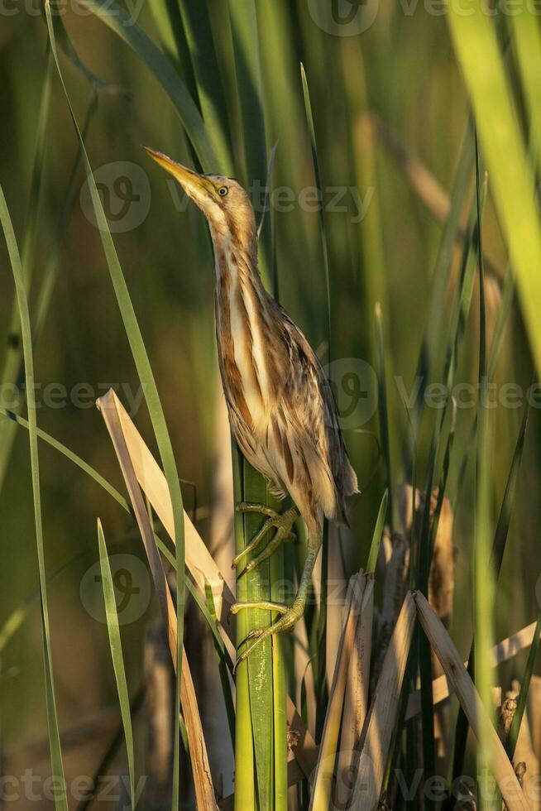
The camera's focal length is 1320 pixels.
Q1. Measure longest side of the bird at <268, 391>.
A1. 350 mm

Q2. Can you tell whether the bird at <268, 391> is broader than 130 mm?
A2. no

